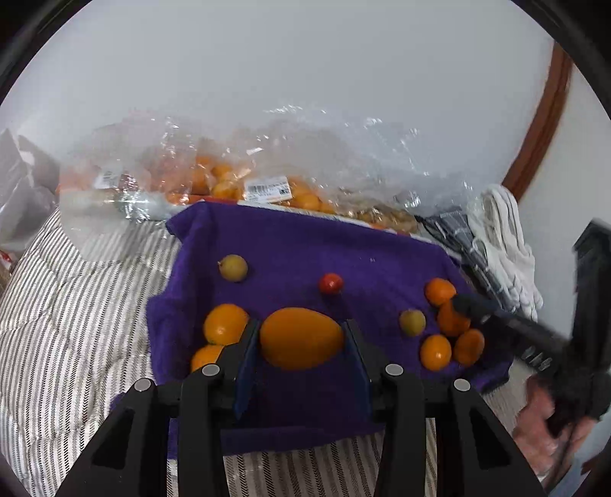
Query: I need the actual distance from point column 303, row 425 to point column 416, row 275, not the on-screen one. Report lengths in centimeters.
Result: 23.6
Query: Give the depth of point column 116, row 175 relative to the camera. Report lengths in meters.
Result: 0.190
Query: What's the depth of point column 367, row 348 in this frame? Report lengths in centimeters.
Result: 9.1
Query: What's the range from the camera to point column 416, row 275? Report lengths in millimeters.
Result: 285
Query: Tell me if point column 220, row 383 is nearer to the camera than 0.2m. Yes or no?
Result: yes
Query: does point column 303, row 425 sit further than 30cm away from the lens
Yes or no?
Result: no
